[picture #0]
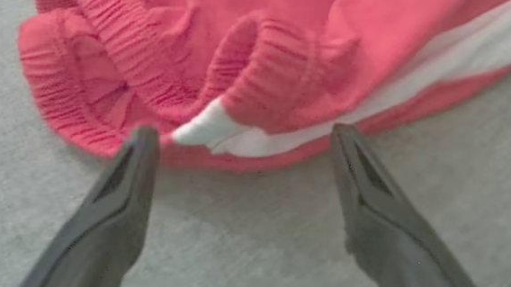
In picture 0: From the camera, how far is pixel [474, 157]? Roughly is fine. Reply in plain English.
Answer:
Pixel [474, 157] lies at roughly 16 cm from the camera.
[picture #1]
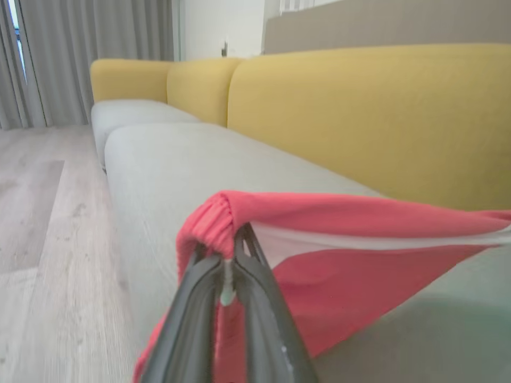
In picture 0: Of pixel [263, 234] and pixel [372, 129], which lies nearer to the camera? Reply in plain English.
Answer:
Out of pixel [263, 234] and pixel [372, 129], closest to the camera is pixel [263, 234].
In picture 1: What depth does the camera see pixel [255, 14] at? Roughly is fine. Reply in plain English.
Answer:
The distance between the lens and pixel [255, 14] is 160 cm.
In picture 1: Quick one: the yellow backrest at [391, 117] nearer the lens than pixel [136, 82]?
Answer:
Yes.
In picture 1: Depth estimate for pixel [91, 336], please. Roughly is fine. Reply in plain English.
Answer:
The photo places pixel [91, 336] at a depth of 57 cm.
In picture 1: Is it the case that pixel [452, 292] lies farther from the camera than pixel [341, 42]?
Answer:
No.
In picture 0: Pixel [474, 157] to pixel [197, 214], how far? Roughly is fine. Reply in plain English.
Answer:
The distance of pixel [474, 157] from pixel [197, 214] is about 10 cm.
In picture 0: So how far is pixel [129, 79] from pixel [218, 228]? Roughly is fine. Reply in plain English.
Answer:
In the real scene, pixel [129, 79] and pixel [218, 228] are separated by 6 cm, point to point.
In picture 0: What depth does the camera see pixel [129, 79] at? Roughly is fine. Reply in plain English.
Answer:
The camera is separated from pixel [129, 79] by 15 cm.
